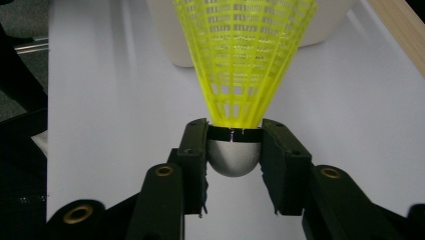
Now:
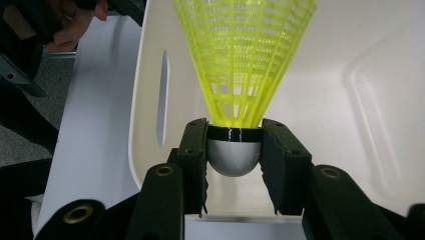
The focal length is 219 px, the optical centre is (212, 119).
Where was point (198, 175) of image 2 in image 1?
on the gripper
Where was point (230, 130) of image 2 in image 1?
moved
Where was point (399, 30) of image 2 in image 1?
out of view
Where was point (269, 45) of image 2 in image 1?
moved
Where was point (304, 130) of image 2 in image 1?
hidden
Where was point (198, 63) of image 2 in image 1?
moved
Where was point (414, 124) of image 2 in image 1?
out of view
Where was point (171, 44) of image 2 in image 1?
out of view
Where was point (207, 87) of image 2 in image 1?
moved
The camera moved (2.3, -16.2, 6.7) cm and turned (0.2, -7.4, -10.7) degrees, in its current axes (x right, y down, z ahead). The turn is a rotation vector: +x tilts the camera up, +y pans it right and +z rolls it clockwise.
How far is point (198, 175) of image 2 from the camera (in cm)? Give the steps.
Same point in image 1: it moves with the camera, so can't triangulate
Depth: about 7.3 cm
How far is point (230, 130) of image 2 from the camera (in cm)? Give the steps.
Same point in image 1: it moved, so can't triangulate
Depth: about 8.7 cm
